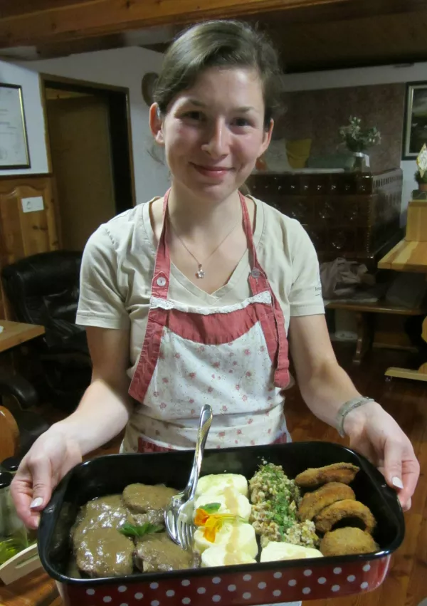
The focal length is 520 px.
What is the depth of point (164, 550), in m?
0.668
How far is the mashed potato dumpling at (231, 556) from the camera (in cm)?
65.6
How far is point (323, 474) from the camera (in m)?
0.767
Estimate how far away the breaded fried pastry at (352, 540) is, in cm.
65.8
